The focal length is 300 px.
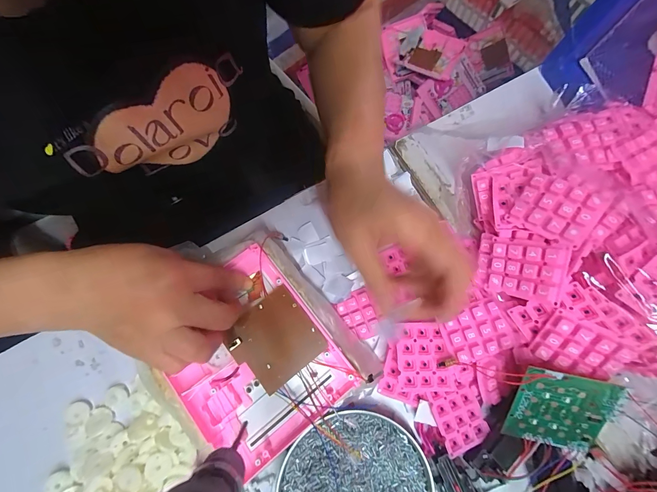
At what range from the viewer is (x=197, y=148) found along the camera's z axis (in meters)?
0.262

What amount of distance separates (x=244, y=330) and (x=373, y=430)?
15.1 centimetres

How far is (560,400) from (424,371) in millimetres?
104

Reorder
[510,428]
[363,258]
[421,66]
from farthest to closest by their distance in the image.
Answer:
[421,66] > [510,428] > [363,258]

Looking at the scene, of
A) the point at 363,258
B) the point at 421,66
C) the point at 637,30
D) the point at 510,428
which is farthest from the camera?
the point at 421,66

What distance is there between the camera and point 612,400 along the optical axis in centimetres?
23.1

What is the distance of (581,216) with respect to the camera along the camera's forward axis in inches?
9.57

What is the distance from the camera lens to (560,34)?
87.5 cm

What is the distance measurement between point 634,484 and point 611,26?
0.449m

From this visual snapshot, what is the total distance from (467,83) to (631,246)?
80.3 centimetres

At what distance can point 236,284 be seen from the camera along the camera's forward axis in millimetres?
279

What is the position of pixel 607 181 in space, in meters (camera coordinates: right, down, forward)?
(0.238, -0.055, 0.256)

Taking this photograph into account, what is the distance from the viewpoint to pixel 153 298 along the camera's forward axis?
211mm

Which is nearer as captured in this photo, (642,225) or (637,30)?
(642,225)

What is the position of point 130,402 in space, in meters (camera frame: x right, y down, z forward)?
(-0.195, 0.155, 0.296)

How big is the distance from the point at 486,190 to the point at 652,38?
34.1cm

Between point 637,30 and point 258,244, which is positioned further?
point 637,30

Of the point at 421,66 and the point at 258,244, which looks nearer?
the point at 258,244

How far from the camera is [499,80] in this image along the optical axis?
40.78 inches

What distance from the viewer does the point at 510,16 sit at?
0.952 meters

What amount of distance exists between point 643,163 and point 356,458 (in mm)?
360

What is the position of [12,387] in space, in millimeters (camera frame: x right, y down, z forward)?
(-318, 142, 302)

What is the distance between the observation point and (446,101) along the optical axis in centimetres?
86.6
